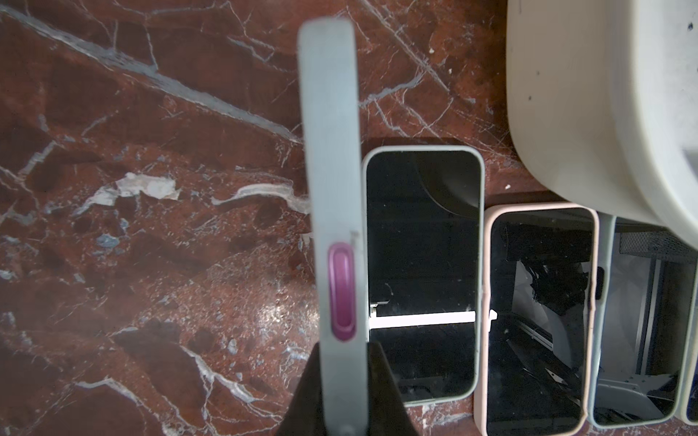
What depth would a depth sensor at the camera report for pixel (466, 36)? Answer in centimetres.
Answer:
The depth of pixel (466, 36) is 14.3 cm.
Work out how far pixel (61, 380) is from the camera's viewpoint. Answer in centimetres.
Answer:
From the lens, pixel (61, 380) is about 14.2 cm away.
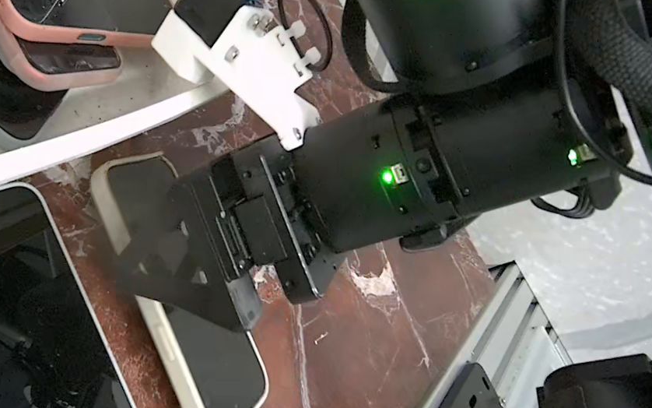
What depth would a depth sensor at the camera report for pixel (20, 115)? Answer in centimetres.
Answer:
The depth of pixel (20, 115) is 24.2 cm.
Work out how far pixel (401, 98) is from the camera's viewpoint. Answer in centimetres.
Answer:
From the lens, pixel (401, 98) is about 23.1 cm away.
